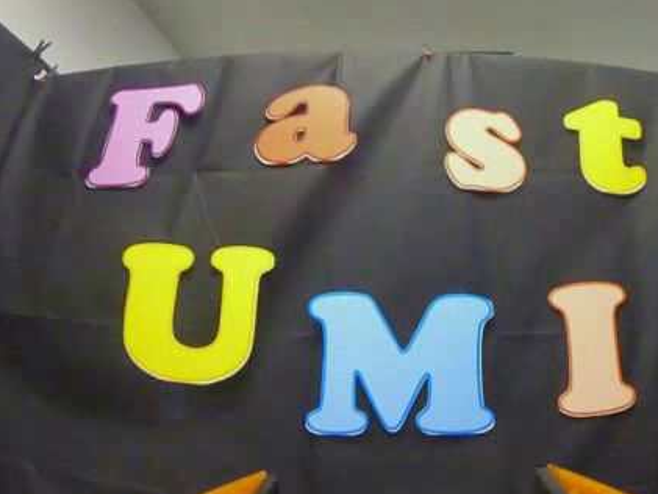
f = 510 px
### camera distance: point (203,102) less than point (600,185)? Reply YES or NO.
NO

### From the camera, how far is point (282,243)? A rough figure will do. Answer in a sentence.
The camera's distance to point (282,243) comes out to 1011mm.

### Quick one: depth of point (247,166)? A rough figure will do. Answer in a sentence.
Along the camera's viewing axis, point (247,166) is 1093mm out.

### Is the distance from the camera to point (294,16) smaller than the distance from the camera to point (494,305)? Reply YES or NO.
NO

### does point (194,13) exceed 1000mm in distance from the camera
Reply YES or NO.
YES

